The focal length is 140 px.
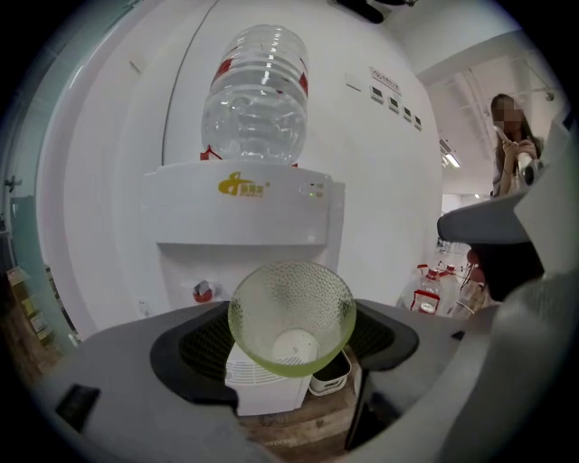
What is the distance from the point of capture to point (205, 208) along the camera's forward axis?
0.15 meters

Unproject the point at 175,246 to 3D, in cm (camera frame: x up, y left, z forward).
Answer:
(-2.1, 17.2, 16.9)

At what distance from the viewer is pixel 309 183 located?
0.18 m

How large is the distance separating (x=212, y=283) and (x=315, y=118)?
0.62 meters

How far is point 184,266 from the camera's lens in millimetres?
181

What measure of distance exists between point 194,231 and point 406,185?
943 millimetres

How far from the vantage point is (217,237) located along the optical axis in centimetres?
16.2

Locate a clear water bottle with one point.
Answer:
[255, 95]

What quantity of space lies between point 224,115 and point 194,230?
207 mm

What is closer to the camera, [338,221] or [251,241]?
[251,241]

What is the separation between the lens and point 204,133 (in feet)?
0.69

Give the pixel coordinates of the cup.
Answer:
(291,317)

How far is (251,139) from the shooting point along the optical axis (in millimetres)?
217

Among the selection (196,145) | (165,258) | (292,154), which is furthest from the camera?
(196,145)

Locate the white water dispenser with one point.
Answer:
[245, 218]

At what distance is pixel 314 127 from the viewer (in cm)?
44.2

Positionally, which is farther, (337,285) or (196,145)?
(196,145)

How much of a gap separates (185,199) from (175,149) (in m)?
0.39

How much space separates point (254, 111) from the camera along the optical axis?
18.7 cm

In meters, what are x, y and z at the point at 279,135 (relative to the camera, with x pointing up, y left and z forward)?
(0.189, 0.022, 0.232)
